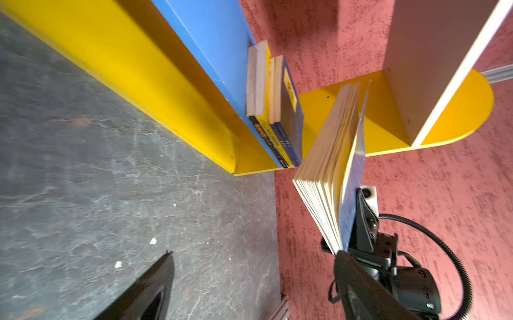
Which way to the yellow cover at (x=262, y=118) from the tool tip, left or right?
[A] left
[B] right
[B]
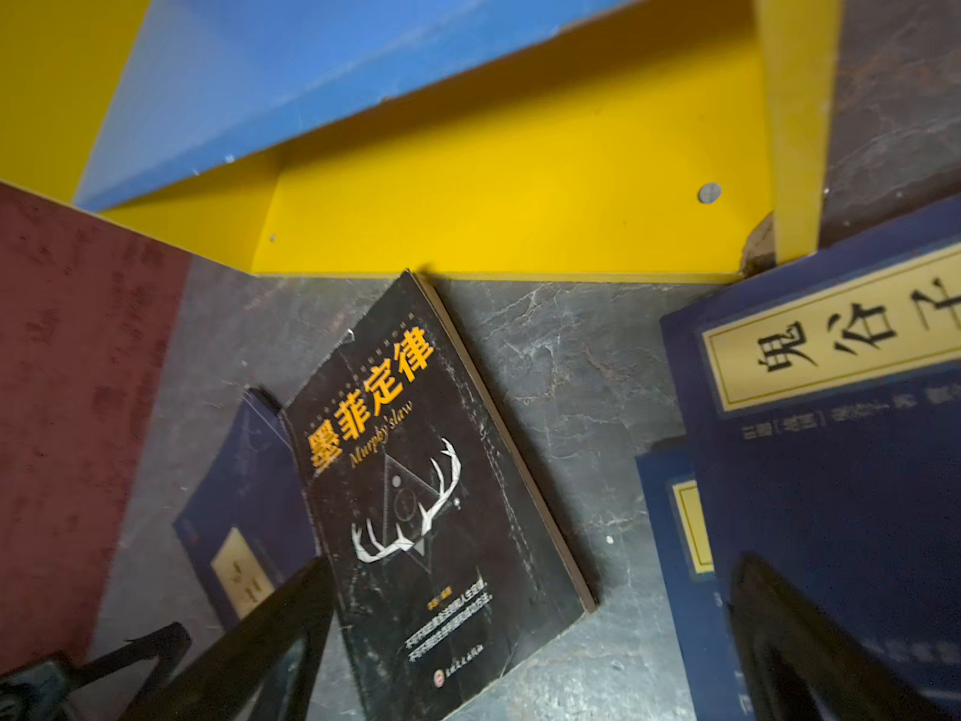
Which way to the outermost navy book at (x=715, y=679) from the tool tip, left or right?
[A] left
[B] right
[B]
